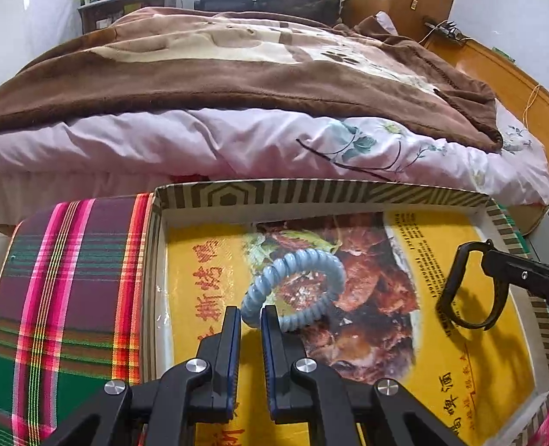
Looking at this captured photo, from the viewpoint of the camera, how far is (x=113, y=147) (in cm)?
31.2

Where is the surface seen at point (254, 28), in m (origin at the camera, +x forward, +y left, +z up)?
(0.756, 0.054, 0.690)

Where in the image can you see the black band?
(468, 288)

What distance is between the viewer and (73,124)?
296 mm

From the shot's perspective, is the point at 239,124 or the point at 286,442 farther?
the point at 239,124

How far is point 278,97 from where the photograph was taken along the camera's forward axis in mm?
415

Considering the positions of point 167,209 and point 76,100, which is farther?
point 76,100

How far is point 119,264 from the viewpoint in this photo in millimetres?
149

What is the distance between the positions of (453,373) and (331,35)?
1546mm

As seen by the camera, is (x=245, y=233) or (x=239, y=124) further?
(x=239, y=124)

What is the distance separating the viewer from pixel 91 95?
32.9cm

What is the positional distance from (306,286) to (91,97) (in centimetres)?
43.1

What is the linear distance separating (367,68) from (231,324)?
0.919 meters

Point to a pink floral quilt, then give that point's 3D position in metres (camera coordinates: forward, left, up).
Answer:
(213,145), at (0.353, 0.083, 0.109)

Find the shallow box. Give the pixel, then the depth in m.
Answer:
[325, 195], 0.183 m

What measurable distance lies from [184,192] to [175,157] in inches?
8.63

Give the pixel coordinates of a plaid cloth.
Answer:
(65,309)

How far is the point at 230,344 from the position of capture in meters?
0.086

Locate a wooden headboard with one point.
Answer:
(537, 115)

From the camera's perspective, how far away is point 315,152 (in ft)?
1.247

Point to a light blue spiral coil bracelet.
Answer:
[293, 286]

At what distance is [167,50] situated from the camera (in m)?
0.511

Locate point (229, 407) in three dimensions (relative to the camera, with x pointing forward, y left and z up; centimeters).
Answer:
(6.2, 1.2, -5.2)
